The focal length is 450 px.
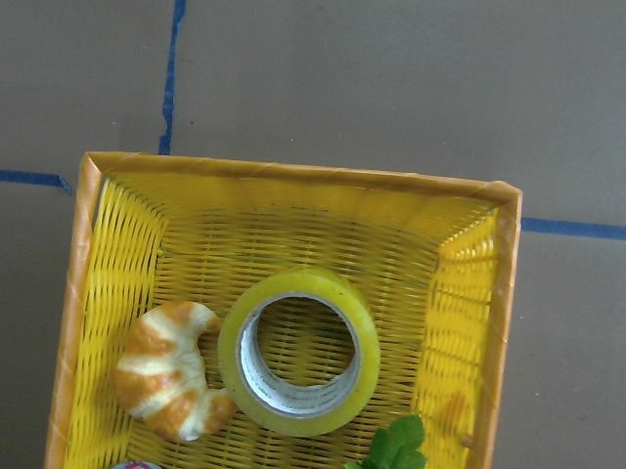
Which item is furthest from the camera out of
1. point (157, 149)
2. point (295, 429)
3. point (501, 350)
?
point (157, 149)

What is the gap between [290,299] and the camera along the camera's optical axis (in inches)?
13.52

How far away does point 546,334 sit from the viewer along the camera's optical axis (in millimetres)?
335

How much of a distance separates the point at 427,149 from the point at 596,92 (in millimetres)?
129

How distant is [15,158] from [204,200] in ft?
0.60

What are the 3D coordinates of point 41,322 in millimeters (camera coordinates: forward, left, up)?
(377, 228, -75)

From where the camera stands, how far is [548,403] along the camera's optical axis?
0.33m

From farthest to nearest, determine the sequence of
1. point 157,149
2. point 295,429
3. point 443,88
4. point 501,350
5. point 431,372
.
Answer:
1. point 157,149
2. point 443,88
3. point 431,372
4. point 295,429
5. point 501,350

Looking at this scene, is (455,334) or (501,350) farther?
(455,334)

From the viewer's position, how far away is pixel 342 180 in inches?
11.28

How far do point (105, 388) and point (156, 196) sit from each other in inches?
5.63

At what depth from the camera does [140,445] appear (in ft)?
1.15

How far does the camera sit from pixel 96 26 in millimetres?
377

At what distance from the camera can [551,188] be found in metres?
0.34

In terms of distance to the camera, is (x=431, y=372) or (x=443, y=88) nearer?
(x=431, y=372)

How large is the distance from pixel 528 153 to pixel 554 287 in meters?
0.10

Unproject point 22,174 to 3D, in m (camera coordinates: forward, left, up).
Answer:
(0.382, 0.248, 0.050)

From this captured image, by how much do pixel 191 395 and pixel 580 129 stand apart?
34.3 cm

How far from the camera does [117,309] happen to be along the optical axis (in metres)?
0.33

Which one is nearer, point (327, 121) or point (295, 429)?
point (295, 429)

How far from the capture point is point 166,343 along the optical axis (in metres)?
0.32

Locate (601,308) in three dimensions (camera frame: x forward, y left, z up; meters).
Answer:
(0.331, -0.211, -0.055)

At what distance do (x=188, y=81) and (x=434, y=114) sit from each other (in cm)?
19.9
